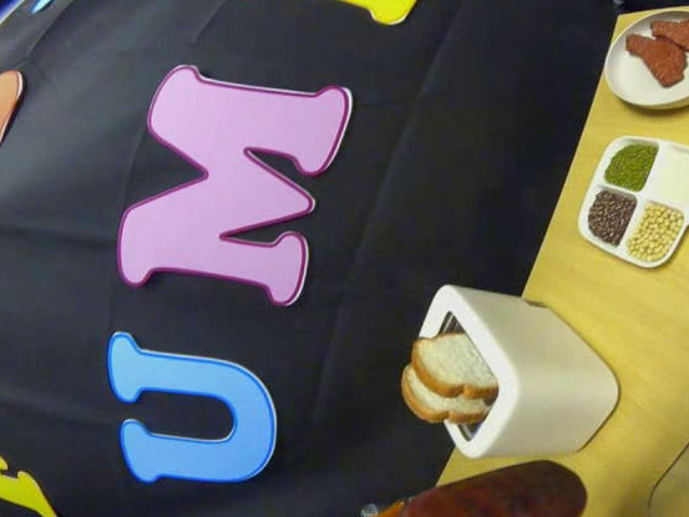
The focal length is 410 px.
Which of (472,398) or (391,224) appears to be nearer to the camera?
(472,398)

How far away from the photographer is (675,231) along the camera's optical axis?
287mm

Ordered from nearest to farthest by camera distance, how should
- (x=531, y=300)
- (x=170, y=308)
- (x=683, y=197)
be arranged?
(x=683, y=197), (x=531, y=300), (x=170, y=308)

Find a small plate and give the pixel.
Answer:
[669,57]

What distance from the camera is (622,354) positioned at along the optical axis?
33.4 centimetres

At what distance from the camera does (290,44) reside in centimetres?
52.4

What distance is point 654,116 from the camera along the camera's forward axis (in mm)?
337

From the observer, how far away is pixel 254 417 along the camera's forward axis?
23.57 inches

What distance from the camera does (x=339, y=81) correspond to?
1.770 ft

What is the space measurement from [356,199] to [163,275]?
313 millimetres

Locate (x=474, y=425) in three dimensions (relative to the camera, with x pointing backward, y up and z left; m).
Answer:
(-0.350, -0.190, -0.126)

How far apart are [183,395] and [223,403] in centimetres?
7.1

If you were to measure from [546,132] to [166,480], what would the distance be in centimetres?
98.8

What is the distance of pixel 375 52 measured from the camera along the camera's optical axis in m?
0.536

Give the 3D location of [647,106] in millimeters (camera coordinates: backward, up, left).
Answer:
(-335, 228, -328)

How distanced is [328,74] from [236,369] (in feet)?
1.708

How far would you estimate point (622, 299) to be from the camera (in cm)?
35.3

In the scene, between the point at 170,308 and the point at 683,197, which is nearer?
the point at 683,197
